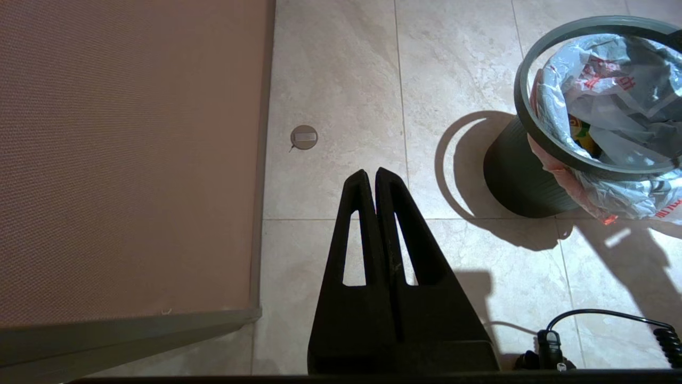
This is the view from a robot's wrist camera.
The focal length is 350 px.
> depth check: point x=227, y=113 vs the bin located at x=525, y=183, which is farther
the bin located at x=525, y=183
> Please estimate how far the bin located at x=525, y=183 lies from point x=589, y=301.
roughly 28.7 centimeters
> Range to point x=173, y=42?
roughly 37.5 centimeters
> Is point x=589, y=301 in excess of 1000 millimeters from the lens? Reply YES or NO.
NO
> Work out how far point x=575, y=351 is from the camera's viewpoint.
roughly 64.8 centimeters
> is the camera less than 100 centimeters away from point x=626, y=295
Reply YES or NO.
YES
